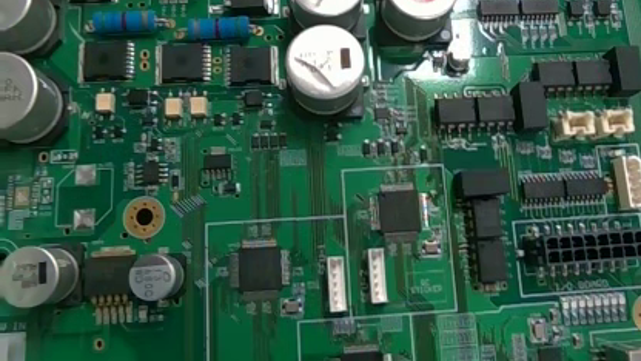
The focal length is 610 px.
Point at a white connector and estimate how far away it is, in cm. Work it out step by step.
Pixel: (630, 178)
Edges: (627, 156), (635, 208)
Size in pixels = √((635 − 627)² + (208 − 156)²) = 53 px
Actual size ≈ 1.3 cm
Depth = focal length × actual size / size in pixels = 610 × 1.3 / 53 = 15.0 cm
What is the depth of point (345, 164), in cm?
14.7
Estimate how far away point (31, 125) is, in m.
0.133
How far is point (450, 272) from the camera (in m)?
0.142
